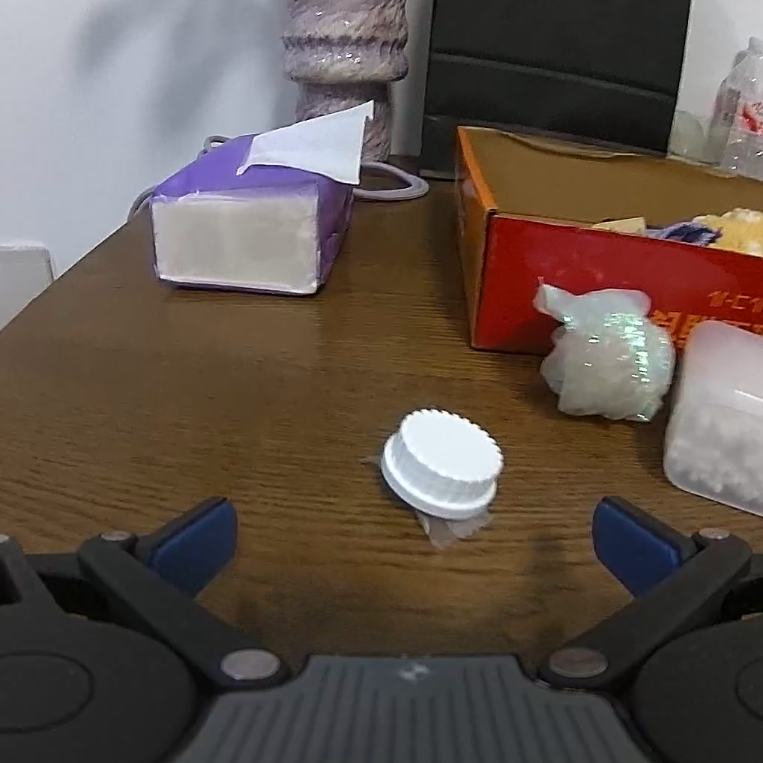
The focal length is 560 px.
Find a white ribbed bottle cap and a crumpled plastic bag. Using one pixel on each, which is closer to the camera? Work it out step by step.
White ribbed bottle cap: pixel (444, 464), depth: about 17.7 cm
Crumpled plastic bag: pixel (607, 351), depth: about 20.5 cm
Comparison: 17.7 < 20.5
Answer: white ribbed bottle cap
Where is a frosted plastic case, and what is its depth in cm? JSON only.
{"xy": [746, 419], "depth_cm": 17.9}
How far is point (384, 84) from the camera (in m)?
0.52
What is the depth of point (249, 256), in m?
0.29
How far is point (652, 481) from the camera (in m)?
0.21
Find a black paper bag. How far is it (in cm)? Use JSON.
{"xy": [562, 18], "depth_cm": 45.2}
